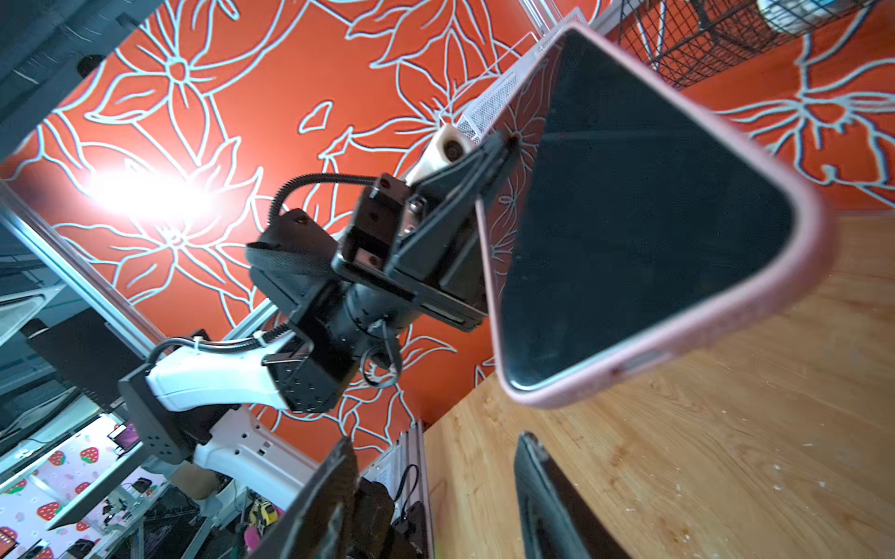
Operator: Scanning the camera image from right to left, does the phone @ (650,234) show up earlier than the gripper?
Robot: Yes.
Operator: With pixel x growing to the right, is the gripper's x-coordinate larger or smaller than the phone's in the camera image?
Robot: Smaller.
Operator: If someone blew on the pink case @ (794,272) from the side facing away from the middle of the photo, which way would it drift in the image, right or left?
Robot: Left.
